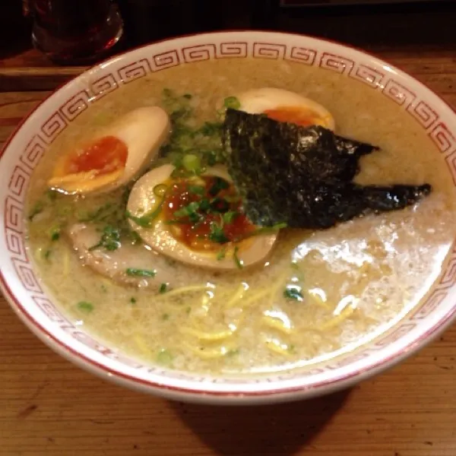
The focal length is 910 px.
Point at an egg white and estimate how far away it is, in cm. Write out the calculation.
Pixel: (178, 248)
Edges: (130, 197), (258, 262)
Span in pixels = √((258 - 130)² + (262 - 197)²) = 144 px
Actual span ≈ 5.4 cm
Depth = focal length · actual span / span in pixels = 910 · 5.4 / 144 = 34.1 cm
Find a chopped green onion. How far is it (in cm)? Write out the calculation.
Pixel: (264, 231)
Edges: (235, 239), (286, 225)
Span in pixels = √((286 - 235)² + (239 - 225)²) = 53 px
Actual span ≈ 2.0 cm
Depth = focal length · actual span / span in pixels = 910 · 2.0 / 53 = 34.3 cm
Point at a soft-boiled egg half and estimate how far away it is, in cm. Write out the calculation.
Pixel: (195, 219)
Edges: (131, 190), (268, 252)
Span in pixels = √((268 - 131)² + (252 - 190)²) = 150 px
Actual span ≈ 5.7 cm
Depth = focal length · actual span / span in pixels = 910 · 5.7 / 150 = 34.6 cm
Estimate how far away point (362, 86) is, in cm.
39.7
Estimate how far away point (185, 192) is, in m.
0.356
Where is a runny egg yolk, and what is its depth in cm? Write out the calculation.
Pixel: (205, 213)
Edges: (165, 198), (252, 232)
Span in pixels = √((252 - 165)² + (232 - 198)²) = 93 px
Actual span ≈ 3.6 cm
Depth = focal length · actual span / span in pixels = 910 · 3.6 / 93 = 35.2 cm
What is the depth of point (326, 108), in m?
0.391
